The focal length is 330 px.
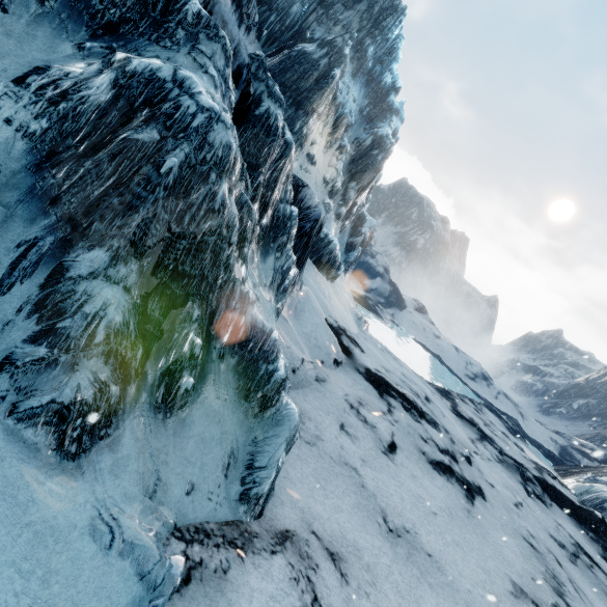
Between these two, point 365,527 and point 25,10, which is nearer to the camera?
point 25,10

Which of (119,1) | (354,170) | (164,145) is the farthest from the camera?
(354,170)

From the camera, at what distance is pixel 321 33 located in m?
16.3

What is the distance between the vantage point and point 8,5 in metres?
2.53

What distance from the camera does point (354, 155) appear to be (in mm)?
18949

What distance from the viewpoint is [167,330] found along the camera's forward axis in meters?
3.00

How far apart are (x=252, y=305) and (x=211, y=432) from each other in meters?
1.54

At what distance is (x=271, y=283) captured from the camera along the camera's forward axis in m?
6.59

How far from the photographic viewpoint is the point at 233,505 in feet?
11.3

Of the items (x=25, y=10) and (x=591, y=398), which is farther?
(x=591, y=398)

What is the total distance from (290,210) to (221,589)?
20.1ft

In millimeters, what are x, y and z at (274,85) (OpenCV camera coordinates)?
(-497, -3696, 5609)

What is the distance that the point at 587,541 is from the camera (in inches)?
486

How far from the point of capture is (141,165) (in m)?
2.55

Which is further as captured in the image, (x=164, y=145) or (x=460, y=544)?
(x=460, y=544)

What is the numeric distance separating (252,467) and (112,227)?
286 cm

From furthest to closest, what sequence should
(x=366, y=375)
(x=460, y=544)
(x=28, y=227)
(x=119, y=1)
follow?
1. (x=366, y=375)
2. (x=460, y=544)
3. (x=119, y=1)
4. (x=28, y=227)

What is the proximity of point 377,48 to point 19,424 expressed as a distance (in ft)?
72.1

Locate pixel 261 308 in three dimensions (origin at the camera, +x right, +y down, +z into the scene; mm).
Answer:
(-710, 86, 5639)

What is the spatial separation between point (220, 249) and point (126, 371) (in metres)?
1.36

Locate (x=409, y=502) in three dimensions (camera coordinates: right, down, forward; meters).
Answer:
(2.01, 3.78, 6.33)

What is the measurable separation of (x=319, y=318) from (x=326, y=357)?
1634mm

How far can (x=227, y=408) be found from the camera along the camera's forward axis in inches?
150
